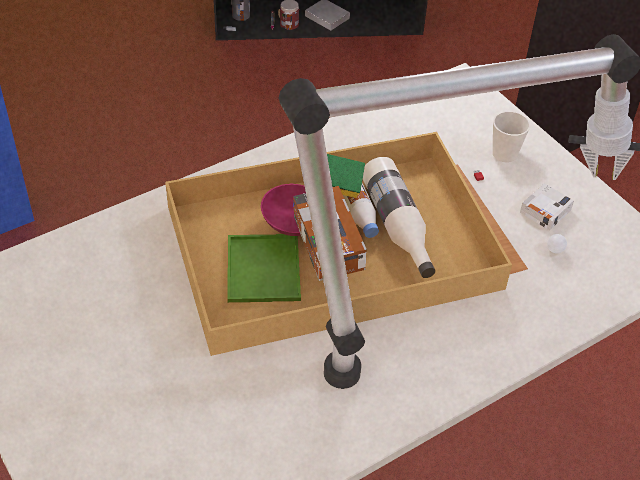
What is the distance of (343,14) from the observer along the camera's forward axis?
4045mm

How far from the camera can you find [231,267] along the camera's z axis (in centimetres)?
206.1

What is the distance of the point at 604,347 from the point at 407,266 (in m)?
1.186

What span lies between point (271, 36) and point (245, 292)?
2.157 metres

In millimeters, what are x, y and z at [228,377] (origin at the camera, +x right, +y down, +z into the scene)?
(-168, 252, 1889)

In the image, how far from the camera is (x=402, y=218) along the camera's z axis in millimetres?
2069

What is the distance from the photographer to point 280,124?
3651mm

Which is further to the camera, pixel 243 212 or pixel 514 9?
pixel 514 9

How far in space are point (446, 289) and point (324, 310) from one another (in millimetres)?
248

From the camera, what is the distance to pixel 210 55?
3903 millimetres

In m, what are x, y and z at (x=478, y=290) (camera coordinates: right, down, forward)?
(0.311, 0.099, 2.026)

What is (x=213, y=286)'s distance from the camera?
2.030m

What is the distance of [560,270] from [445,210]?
0.273 m

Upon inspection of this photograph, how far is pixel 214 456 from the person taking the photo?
5.833 feet

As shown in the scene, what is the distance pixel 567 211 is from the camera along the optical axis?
2.190 metres

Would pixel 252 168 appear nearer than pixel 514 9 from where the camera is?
Yes

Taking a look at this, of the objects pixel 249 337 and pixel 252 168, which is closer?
pixel 249 337
